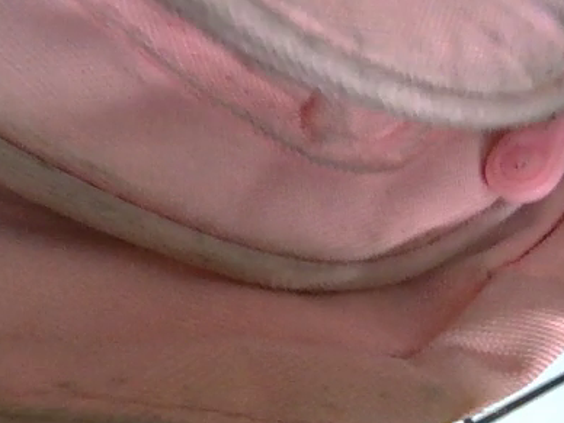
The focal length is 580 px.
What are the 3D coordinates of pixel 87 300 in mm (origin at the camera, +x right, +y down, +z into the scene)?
(-24, 11, 72)

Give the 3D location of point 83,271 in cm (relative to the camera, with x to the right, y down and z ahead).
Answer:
(-2.5, 0.8, 7.3)

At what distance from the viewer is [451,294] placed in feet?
0.325

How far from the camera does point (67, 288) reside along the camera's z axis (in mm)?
71

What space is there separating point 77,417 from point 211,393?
1.6 centimetres

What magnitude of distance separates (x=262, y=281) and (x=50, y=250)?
1.21 inches

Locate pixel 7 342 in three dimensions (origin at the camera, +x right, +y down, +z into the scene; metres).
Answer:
(-0.031, 0.015, 0.066)

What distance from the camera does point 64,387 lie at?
0.210ft

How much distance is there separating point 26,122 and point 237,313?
1.43 inches

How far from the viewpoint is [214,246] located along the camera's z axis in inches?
3.19

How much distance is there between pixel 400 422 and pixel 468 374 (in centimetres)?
1.5

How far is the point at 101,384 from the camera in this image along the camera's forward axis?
0.066 metres

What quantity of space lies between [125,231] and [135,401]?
0.072 ft

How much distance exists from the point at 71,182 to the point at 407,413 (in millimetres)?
56

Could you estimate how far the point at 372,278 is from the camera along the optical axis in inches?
3.81

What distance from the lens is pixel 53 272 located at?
71 millimetres

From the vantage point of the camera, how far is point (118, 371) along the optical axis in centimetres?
6.7

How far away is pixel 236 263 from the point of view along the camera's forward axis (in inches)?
3.27
